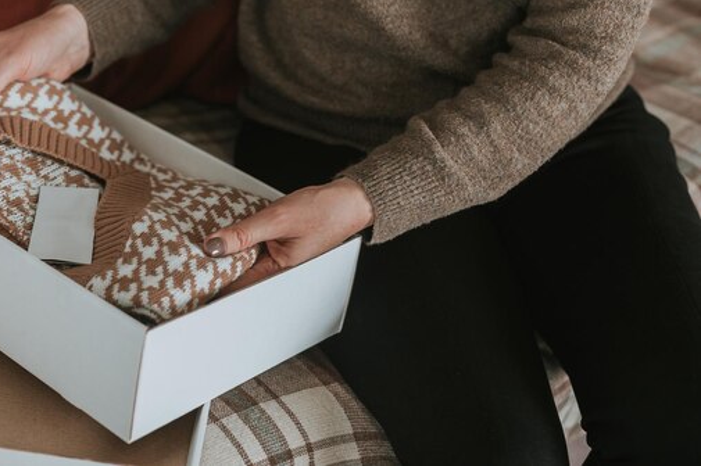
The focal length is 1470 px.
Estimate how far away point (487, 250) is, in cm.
144.9
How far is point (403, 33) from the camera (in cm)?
149.5
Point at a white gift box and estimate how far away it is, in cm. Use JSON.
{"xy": [77, 316], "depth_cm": 117.3}
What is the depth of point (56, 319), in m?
1.192
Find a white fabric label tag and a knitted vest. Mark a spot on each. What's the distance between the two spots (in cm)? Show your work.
White fabric label tag: at (64, 225), depth ≈ 128.2 cm
Knitted vest: at (72, 157), depth ≈ 136.7 cm
Offset in the image plane ≈ 6.1 cm
Depth offset = 136.7 − 128.2 = 8.5 cm
Straight-line distance = √(offset in the image plane² + depth offset²) = √(6.1² + 8.5²) = 10.5 cm
